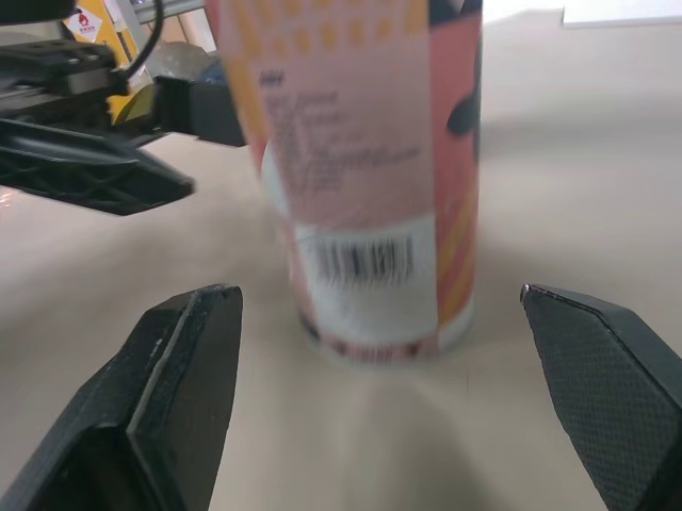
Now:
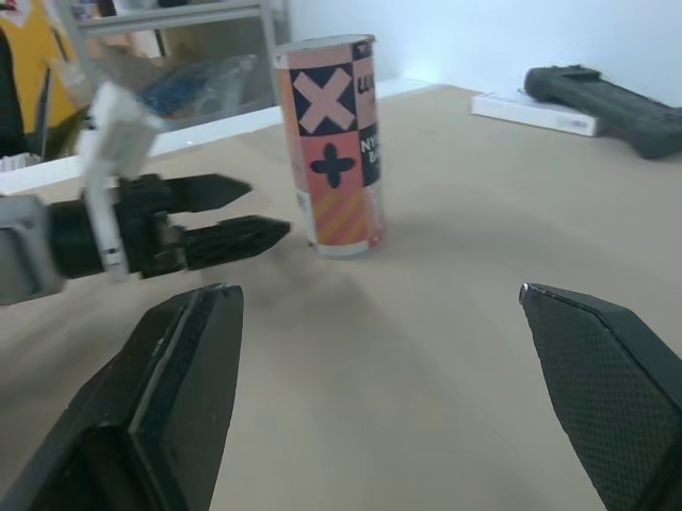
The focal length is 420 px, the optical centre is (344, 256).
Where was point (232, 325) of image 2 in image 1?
on the gripper
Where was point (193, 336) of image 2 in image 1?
on the gripper
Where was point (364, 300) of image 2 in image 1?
hidden
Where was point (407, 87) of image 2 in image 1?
hidden
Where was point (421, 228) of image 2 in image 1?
[521, 134]
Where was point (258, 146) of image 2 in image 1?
hidden
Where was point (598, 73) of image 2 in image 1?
out of view
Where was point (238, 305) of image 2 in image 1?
on the gripper
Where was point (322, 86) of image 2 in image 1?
out of view
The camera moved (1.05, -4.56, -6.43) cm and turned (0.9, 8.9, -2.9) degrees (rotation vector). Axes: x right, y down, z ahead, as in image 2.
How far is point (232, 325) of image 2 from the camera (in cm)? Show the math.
In image 1: it moves with the camera, so can't triangulate
Depth by eye ≈ 9.2 cm
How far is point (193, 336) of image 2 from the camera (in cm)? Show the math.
In image 1: it moves with the camera, so can't triangulate
Depth by eye ≈ 6.9 cm
